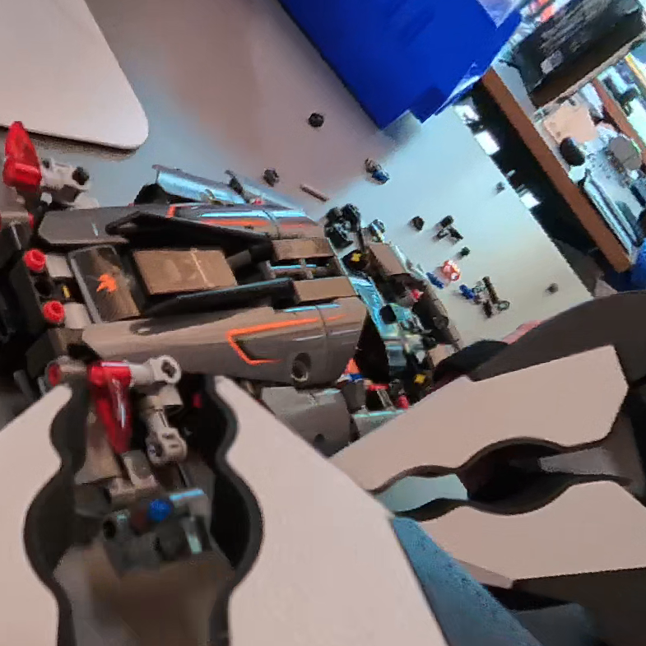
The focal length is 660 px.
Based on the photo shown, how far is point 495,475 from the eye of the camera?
235 millimetres

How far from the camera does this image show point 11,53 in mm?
281

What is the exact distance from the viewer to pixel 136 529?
0.139m

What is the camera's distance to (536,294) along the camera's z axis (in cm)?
70.9

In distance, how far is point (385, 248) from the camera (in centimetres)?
33.8
